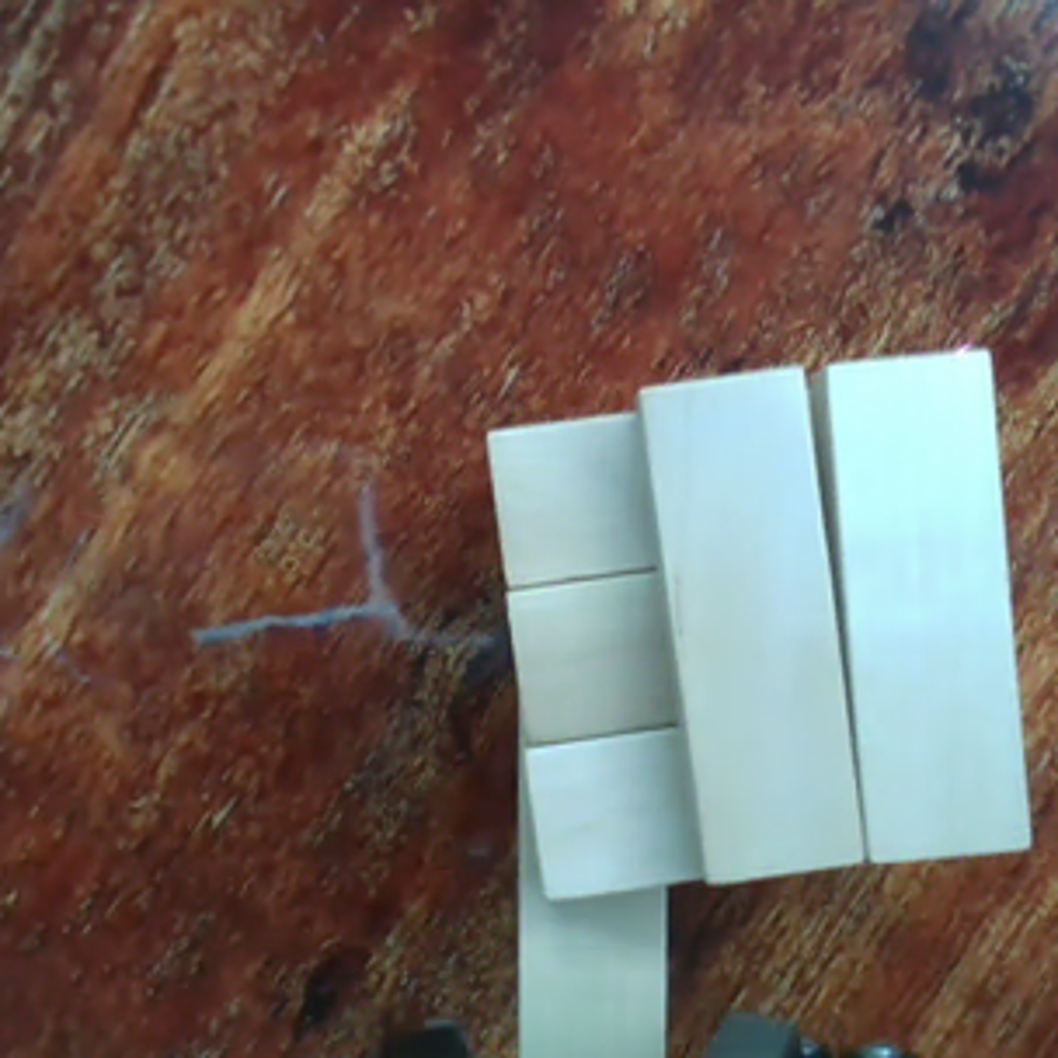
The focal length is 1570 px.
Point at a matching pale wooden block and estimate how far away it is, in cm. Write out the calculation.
Pixel: (903, 415)
Edge pixels: (902, 361), (944, 857)
Size in pixels = sqrt((944 - 902)^2 + (857 - 361)^2) = 498 px
Actual size: about 7.5 cm
Depth = focal length * actual size / size in pixels = 1570 * 7.5 / 498 = 23.6 cm
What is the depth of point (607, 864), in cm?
24.9
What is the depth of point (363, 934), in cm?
33.8
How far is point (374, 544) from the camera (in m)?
0.336
